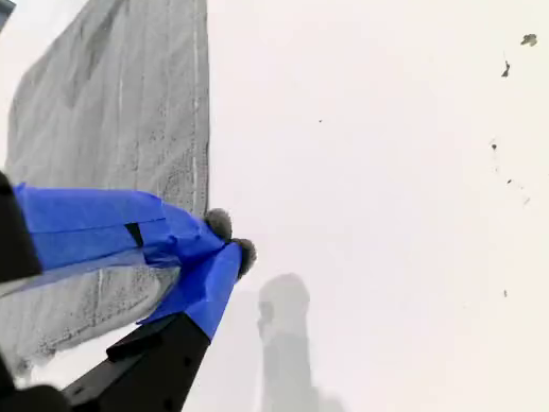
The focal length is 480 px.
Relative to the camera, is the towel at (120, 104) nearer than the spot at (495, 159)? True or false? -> False.
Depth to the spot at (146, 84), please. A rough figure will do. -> Approximately 278 millimetres.
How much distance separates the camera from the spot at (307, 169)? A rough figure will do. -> Approximately 166 millimetres.
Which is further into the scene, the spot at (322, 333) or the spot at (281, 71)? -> The spot at (281, 71).
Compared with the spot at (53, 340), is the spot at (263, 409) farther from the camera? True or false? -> False.
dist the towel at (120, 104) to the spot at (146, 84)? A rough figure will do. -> Approximately 28 millimetres.
